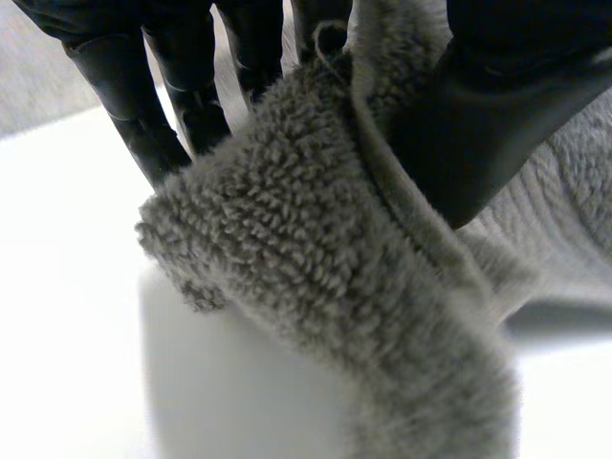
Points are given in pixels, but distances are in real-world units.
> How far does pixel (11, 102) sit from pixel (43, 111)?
0.036 metres
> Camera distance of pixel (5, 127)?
0.529 metres
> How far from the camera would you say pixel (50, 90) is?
0.538 metres
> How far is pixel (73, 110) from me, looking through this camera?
0.562 metres
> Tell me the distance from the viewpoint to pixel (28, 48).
0.509 metres
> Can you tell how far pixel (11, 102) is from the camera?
0.523 metres
